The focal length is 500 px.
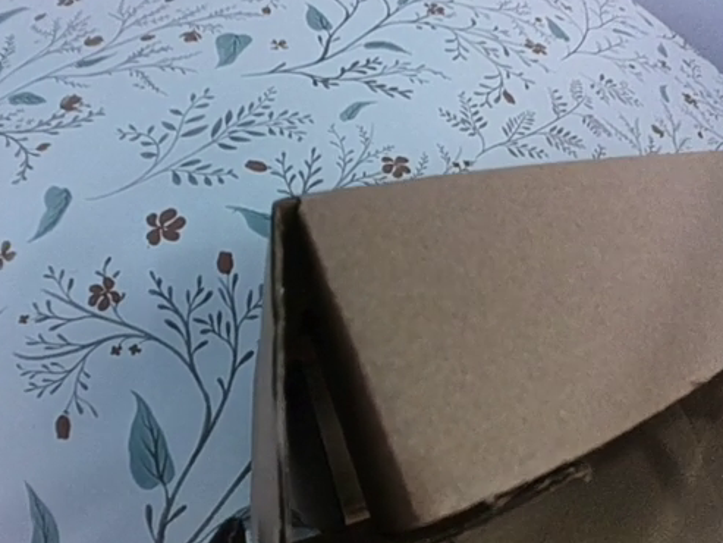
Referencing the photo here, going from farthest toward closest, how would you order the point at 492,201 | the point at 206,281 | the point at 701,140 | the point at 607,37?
the point at 607,37, the point at 701,140, the point at 206,281, the point at 492,201

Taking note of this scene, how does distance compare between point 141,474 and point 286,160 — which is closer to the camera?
point 141,474

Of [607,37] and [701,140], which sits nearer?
[701,140]

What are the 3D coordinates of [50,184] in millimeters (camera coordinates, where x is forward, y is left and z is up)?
(181, 131, 38)

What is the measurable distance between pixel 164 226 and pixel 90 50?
133 mm

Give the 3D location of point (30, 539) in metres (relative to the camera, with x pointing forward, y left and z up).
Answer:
(0.116, 0.102, -0.084)

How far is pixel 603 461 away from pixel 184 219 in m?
0.192

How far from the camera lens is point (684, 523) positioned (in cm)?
16.6

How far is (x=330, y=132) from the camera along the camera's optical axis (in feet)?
0.742

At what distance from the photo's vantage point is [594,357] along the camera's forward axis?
68 mm

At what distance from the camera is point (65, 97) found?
206 mm

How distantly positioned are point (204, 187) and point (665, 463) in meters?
0.228

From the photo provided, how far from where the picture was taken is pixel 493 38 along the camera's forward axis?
30.8 cm

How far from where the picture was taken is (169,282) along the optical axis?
172 mm

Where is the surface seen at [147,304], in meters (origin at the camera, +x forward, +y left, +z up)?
(0.166, 0.076, -0.012)

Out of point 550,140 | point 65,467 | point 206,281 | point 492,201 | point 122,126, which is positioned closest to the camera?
point 492,201

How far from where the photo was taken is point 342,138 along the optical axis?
0.226 meters

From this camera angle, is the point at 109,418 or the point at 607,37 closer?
the point at 109,418

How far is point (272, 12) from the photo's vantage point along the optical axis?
27.1 centimetres

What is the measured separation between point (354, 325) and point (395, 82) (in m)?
0.221

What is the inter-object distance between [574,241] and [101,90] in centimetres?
22.7

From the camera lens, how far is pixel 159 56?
0.763 feet

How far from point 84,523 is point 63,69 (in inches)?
8.58
